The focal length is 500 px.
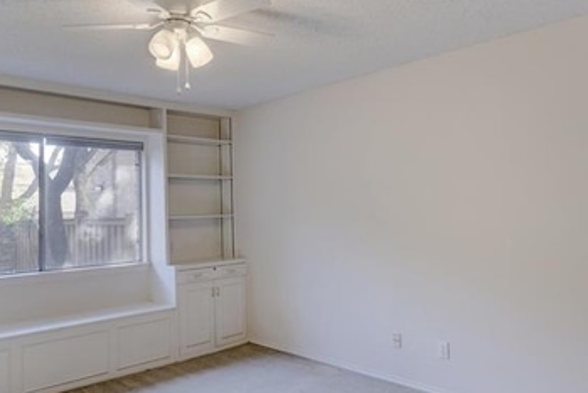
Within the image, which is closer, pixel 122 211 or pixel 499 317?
pixel 499 317

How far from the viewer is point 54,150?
455 centimetres

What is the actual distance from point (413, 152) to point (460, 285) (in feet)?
3.39

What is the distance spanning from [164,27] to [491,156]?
2255 mm

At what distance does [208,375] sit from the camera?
4.27m

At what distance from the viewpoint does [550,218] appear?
3.14m

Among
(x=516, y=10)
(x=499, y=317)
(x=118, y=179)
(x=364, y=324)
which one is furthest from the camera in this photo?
(x=118, y=179)

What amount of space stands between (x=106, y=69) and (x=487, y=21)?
270 centimetres

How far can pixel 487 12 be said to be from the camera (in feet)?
9.42

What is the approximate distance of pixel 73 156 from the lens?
15.3 ft

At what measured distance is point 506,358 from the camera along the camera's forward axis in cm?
336

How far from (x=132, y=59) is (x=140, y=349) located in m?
2.47

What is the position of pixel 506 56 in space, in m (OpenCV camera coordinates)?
(1.40, -0.92, 3.30)

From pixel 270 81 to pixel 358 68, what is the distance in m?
0.77

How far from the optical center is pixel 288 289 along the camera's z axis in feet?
16.0

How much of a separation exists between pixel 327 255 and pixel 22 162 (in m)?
2.78

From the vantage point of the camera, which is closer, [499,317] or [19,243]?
[499,317]

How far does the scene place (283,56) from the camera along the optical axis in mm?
3572

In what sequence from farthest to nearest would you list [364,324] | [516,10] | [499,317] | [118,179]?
[118,179], [364,324], [499,317], [516,10]

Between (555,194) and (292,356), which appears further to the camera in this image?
(292,356)

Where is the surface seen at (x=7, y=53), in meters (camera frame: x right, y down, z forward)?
(-1.92, -0.97, 3.34)

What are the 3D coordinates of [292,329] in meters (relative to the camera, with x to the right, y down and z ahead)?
(-0.02, 1.26, 4.84)

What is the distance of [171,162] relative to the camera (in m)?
5.19
